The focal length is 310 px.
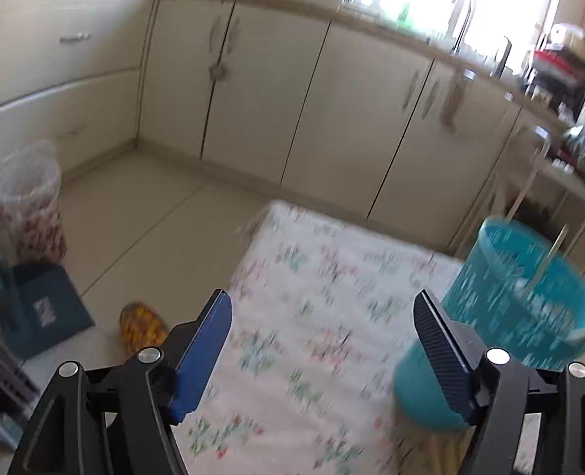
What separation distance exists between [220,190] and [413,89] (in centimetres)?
83.1

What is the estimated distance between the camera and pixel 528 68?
1.006 meters

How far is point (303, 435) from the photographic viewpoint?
19.4cm

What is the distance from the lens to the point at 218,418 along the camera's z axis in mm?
189

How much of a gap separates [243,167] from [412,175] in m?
0.656

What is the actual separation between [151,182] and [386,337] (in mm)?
1123

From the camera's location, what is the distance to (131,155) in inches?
48.92

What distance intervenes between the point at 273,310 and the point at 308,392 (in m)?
0.087

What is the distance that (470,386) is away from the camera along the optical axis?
0.062 metres

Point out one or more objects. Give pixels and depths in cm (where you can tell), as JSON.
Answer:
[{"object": "teal cut-out basket", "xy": [511, 319], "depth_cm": 13.5}, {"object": "floral tablecloth", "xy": [303, 280], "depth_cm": 32.9}, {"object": "dark blue box", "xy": [46, 309]}, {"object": "chopstick", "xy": [549, 259]}]

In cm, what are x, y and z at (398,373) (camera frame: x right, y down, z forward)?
(9.4, 12.6, 24.8)

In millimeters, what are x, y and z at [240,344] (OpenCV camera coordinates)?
(-45, 91, 246)

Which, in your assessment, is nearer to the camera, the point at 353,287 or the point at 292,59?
the point at 353,287

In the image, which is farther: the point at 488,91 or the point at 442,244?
the point at 442,244

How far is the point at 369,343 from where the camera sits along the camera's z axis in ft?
0.931

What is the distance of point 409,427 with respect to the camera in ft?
0.697

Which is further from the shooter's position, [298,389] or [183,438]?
[298,389]

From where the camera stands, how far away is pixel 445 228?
1095 mm
